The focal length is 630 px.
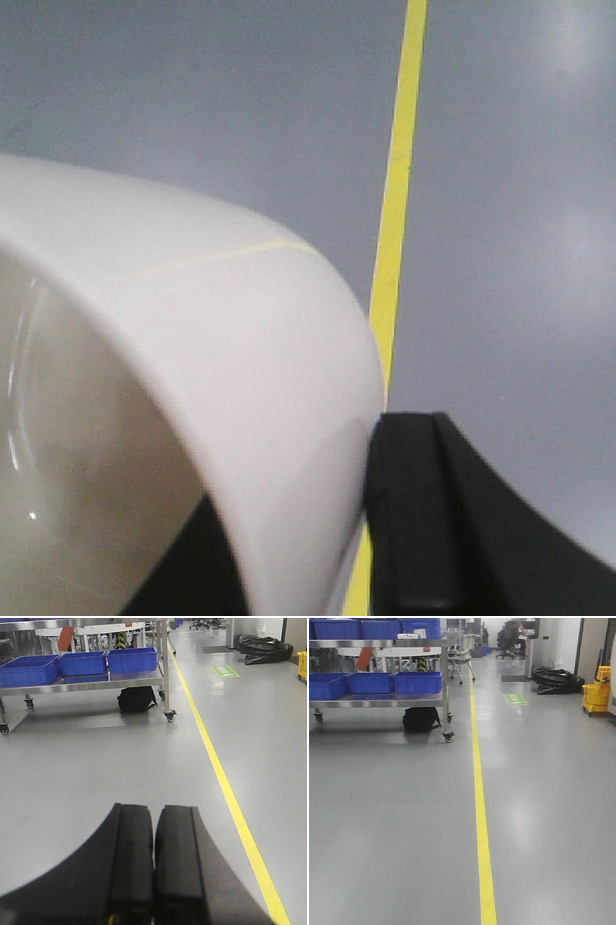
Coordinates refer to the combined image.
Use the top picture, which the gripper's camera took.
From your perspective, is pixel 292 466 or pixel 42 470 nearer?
pixel 292 466

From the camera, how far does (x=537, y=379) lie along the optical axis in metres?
1.15

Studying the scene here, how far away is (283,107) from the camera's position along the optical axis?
5.181 ft

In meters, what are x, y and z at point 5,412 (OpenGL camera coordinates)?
(-0.077, -0.027, -0.171)

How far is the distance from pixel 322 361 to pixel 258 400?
21 mm

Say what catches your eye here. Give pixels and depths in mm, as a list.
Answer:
- white bin [190,322]: 87 mm

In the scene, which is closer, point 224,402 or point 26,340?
point 224,402

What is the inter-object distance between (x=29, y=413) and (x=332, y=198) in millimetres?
1306

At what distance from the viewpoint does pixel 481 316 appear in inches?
48.36

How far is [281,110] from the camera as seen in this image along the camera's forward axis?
61.99 inches

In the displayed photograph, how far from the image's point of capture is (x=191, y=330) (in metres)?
0.09

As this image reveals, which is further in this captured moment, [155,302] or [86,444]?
[86,444]

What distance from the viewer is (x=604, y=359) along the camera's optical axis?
115.8 cm

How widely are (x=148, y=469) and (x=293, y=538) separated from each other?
9.1 centimetres

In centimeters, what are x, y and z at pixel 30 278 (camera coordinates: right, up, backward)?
(-6.9, 0.7, -16.5)

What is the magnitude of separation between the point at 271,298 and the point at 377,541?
0.131 ft

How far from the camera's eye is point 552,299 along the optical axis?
4.021 ft

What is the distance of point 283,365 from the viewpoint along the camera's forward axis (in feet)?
0.33
